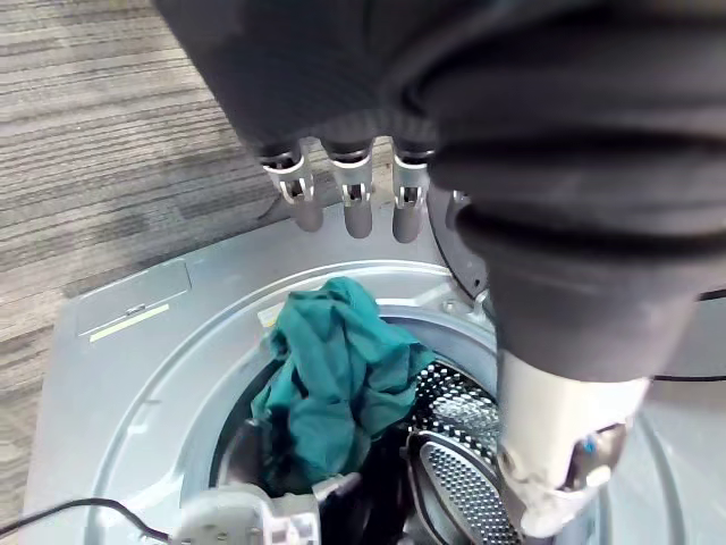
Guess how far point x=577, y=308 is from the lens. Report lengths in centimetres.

Approximately 5.1 cm

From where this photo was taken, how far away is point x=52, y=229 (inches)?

Approximately 17.6 in

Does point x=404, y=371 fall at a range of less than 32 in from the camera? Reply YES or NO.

YES

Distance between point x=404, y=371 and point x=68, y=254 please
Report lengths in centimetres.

Approximately 48.3 cm

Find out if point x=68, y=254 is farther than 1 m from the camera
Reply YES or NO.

NO

